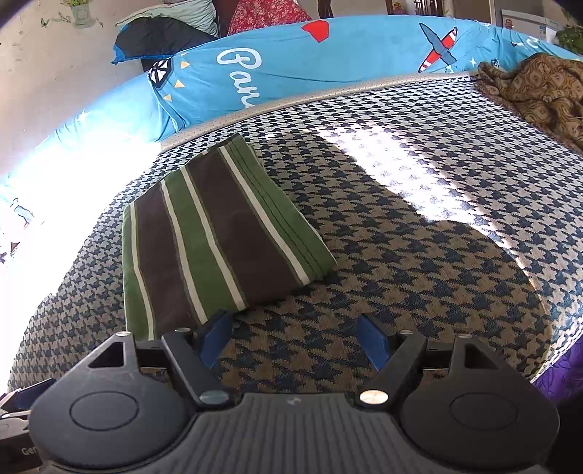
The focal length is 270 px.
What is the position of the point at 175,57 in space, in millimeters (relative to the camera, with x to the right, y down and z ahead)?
(-238, -394, 403)

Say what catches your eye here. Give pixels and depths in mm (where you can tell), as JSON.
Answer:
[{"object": "blanket", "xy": [536, 88]}, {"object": "bright blue bolster", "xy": [328, 58], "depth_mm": 442}]

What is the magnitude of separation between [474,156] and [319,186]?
0.202 metres

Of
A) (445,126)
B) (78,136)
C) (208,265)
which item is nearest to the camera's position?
(208,265)

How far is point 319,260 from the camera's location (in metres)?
0.190

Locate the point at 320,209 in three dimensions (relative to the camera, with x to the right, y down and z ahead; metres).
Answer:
(0.027, -0.043, 0.260)

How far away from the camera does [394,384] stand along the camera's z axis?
61 millimetres

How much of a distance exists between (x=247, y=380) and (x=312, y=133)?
327 millimetres

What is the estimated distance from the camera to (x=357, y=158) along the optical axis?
1.005 feet

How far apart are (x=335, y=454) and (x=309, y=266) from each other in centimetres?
15.4

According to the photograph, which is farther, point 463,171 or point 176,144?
point 176,144

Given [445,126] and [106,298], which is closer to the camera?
[106,298]

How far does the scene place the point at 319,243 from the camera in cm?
19.2

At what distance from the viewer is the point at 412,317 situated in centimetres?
16.5

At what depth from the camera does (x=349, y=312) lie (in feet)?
0.589

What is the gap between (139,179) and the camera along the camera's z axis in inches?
15.90

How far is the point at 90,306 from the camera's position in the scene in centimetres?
24.3

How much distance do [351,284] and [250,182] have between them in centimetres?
13.1
